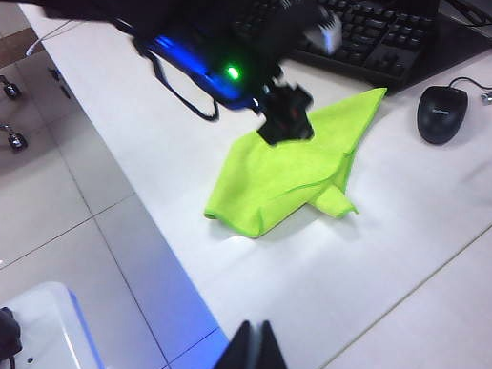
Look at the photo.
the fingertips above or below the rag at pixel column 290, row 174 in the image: below
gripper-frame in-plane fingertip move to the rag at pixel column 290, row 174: 6 mm left, 222 mm down
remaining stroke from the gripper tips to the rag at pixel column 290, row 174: 391 mm
